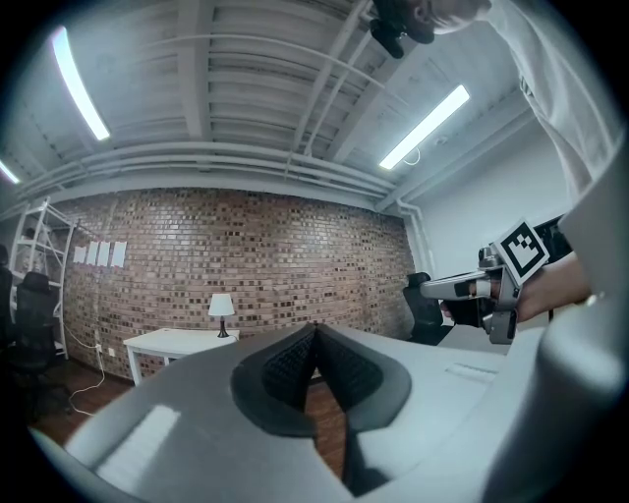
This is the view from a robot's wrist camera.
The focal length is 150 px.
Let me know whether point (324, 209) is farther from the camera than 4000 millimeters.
no
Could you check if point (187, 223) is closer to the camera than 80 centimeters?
no
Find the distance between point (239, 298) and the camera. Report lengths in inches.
approx. 54.6 inches
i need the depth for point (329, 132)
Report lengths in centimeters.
approx. 160.6 centimeters
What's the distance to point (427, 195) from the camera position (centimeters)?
approx. 222.6 centimeters
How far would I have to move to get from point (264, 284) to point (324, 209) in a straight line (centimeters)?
approx. 131.8 centimeters
